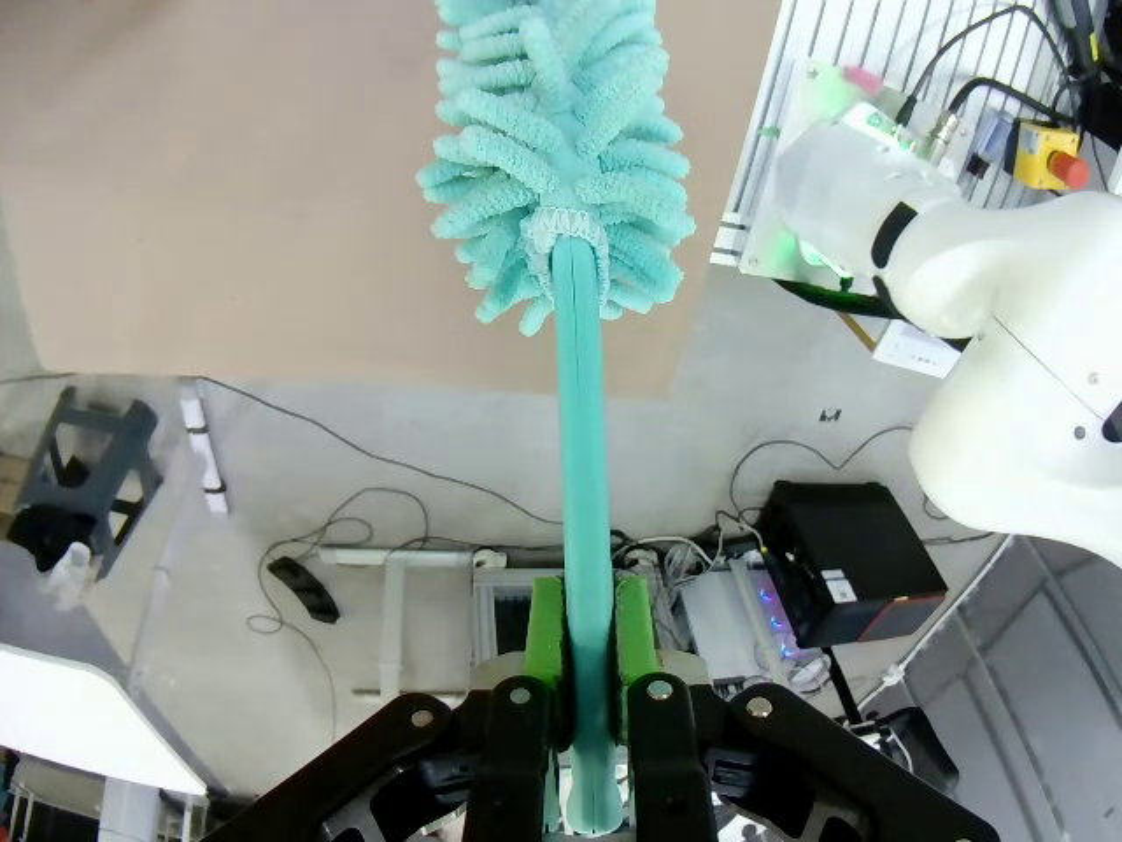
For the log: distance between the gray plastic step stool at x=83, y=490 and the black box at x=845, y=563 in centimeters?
Approx. 209.5 cm.
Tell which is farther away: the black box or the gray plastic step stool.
The black box.
